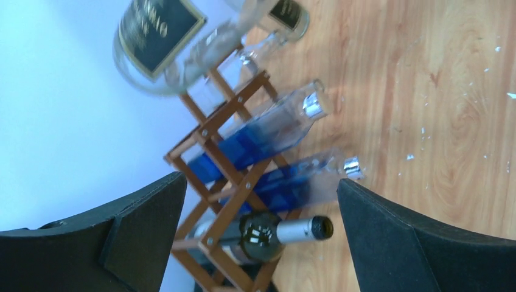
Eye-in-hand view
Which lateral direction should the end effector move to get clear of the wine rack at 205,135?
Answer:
right
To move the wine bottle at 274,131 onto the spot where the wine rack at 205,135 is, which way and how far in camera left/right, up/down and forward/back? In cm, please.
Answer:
10.1 left, then 0.5 down, then 1.6 forward
